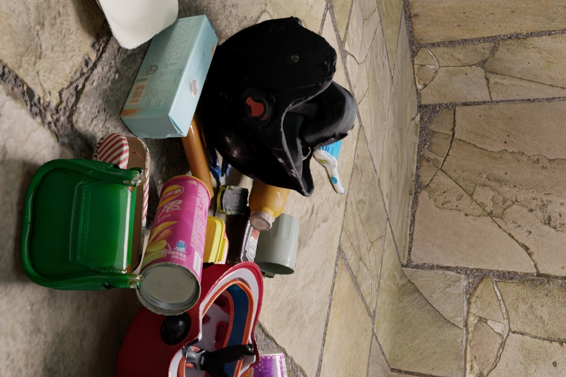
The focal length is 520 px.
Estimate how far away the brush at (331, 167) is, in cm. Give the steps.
Opposite edges: (338, 140), (341, 194)
Real size across the view ≈ 14.9 cm
Size in the image = sqrt((341 - 338)^2 + (194 - 140)^2) = 54 px
Depth = focal length * real size / size in the image = 520 * 14.9 / 54 = 143.5 cm
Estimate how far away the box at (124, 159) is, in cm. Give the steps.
Opposite edges: (101, 137), (140, 263)
Real size across the view ≈ 14.8 cm
Size in the image = sqrt((140 - 101)^2 + (263 - 137)^2) = 132 px
Depth = focal length * real size / size in the image = 520 * 14.8 / 132 = 58.3 cm
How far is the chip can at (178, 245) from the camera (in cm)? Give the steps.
Opposite edges: (189, 175), (163, 315)
Real size across the view ≈ 17.5 cm
Size in the image = sqrt((189 - 163)^2 + (315 - 175)^2) = 142 px
Depth = focal length * real size / size in the image = 520 * 17.5 / 142 = 64.1 cm
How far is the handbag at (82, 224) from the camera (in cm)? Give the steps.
Opposite edges: (82, 159), (82, 290)
Real size across the view ≈ 13.1 cm
Size in the image = 290 - 159 = 131 px
Depth = focal length * real size / size in the image = 520 * 13.1 / 131 = 52.0 cm
